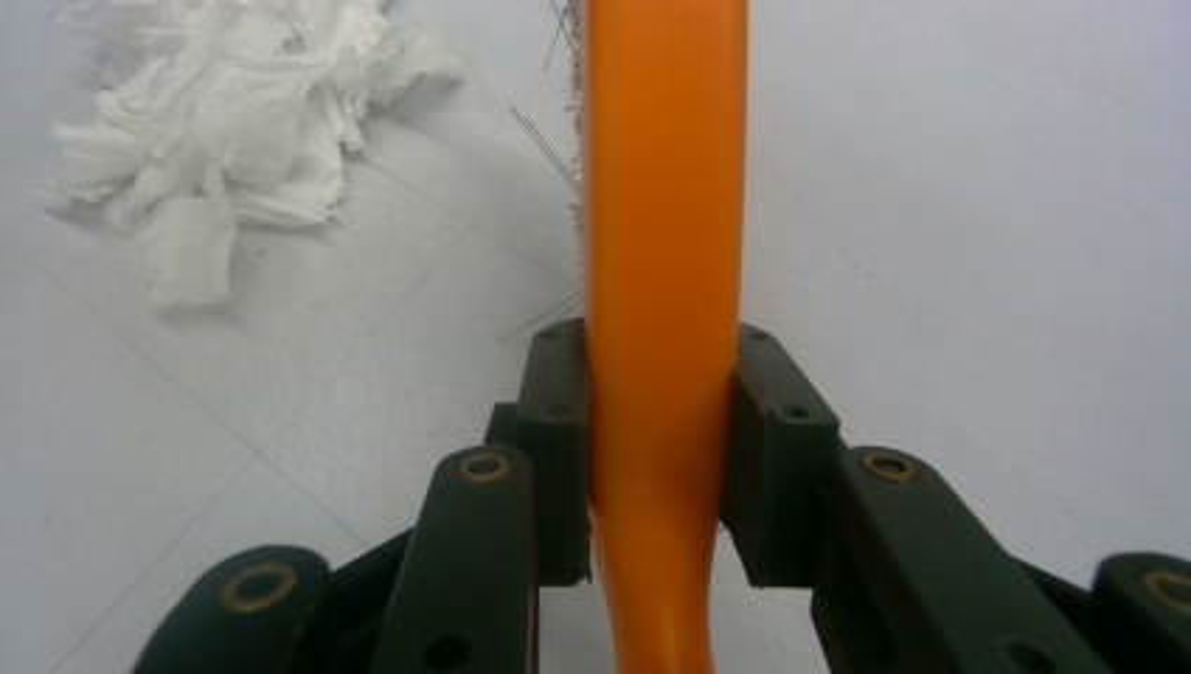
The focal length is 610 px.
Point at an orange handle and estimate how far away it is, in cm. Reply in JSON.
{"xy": [661, 254], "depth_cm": 8.5}
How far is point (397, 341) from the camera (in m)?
0.180
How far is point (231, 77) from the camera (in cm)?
22.5
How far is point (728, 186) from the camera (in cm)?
8.4
